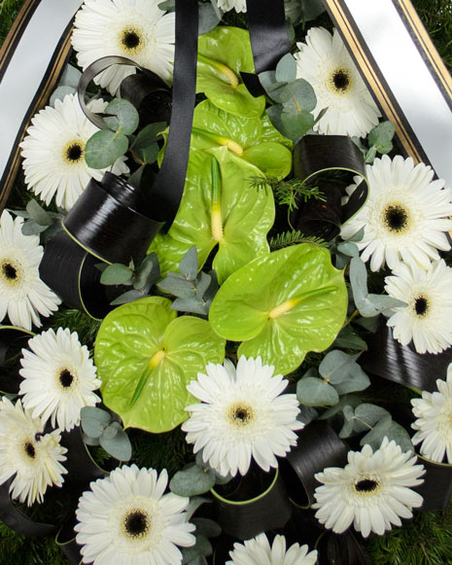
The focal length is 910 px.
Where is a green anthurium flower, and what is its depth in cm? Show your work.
Position in the image: (282, 305)
Opposite edges: (217, 333), (343, 279)
Apparent size = sqrt((343 - 217)^2 + (333 - 279)^2) = 137 px
Real size ≈ 12.1 cm
Depth = focal length * real size / apparent size = 910 * 12.1 / 137 = 80.4 cm
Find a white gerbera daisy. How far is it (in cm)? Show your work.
Position in the image: (241, 416)
Opposite edges: (226, 359), (264, 470)
Apparent size = sqrt((264 - 226)^2 + (470 - 359)^2) = 117 px
Real size ≈ 10.2 cm
Depth = focal length * real size / apparent size = 910 * 10.2 / 117 = 79.3 cm
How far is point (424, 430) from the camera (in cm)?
82.3
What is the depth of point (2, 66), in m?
0.940
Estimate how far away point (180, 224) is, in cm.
84.1
